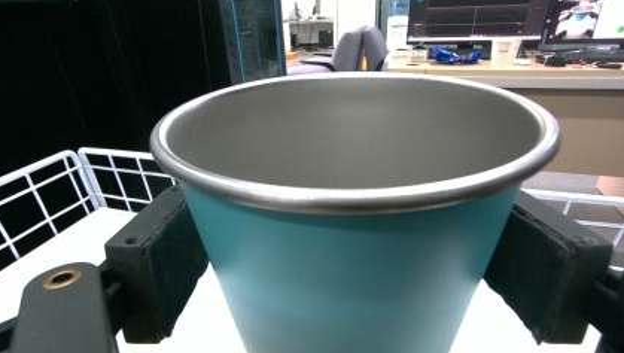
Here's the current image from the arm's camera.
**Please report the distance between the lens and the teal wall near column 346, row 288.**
Around 2.1 inches.

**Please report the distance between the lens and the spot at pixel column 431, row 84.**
Around 3.8 inches.

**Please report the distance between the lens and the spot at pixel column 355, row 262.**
Around 2.0 inches.

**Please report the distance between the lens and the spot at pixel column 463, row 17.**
Around 58.8 inches.

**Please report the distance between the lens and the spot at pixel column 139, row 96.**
Around 48.8 inches.

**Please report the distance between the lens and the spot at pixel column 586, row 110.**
Around 47.8 inches.

